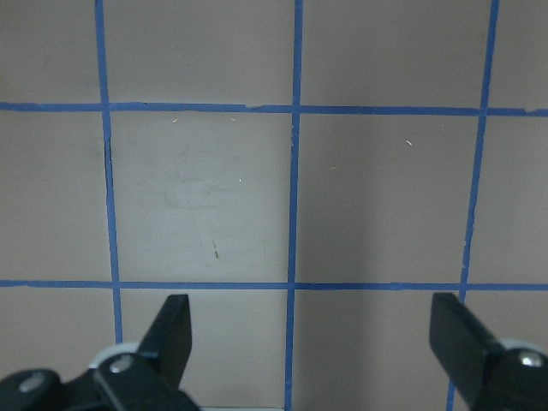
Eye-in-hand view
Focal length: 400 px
> Please report the distance between the lens and point (384, 389). Use millimetres. Return JSON.
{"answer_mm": 581}
> Depth of point (294, 81) from the viewer (millimetres)? Return JSON.
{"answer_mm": 494}
> between point (485, 371) and point (14, 366) which is further from camera
Return JSON.
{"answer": "point (14, 366)"}
> Camera distance of point (361, 99) (millimetres)? Return JSON.
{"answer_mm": 500}
> In this picture, how far from the camera is point (122, 211) (millimetres)? Return JSON.
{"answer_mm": 521}
